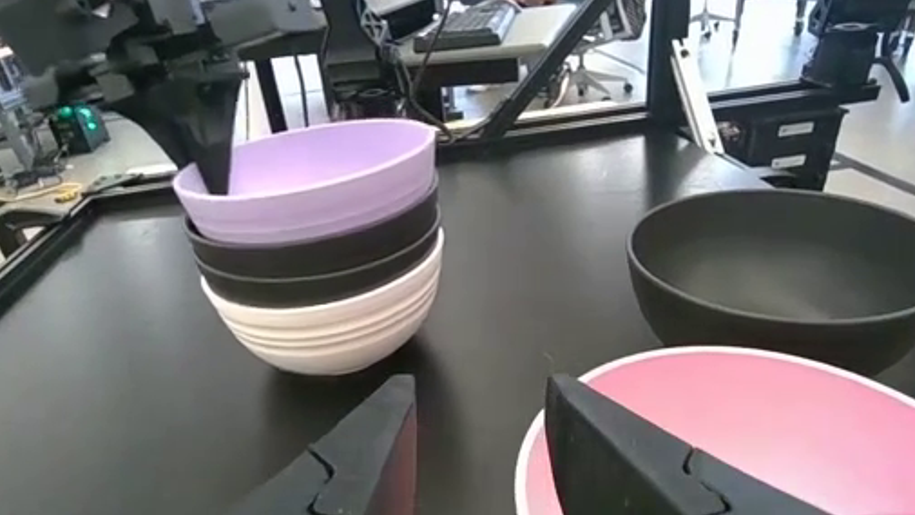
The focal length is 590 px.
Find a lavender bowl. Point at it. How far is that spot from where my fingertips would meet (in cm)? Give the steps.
Where the fingertips would meet: pixel (482, 405), depth ≈ 11.0 cm
Lavender bowl: pixel (301, 167), depth ≈ 39.7 cm
Ahead = object depth - fingertip depth = 39.7 - 11.0 = 28.7 cm
Right of the fingertips ≈ -9.6 cm
Down from the fingertips ≈ -11.0 cm
Total distance = √(ahead² + right² + down²) = √(28.7² + (-9.6)² + (-11.0)²) = 32.2 cm
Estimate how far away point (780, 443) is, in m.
0.235
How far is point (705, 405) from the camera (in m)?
0.241
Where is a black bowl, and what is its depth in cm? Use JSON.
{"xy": [799, 272], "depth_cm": 34.9}
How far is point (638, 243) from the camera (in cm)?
33.8
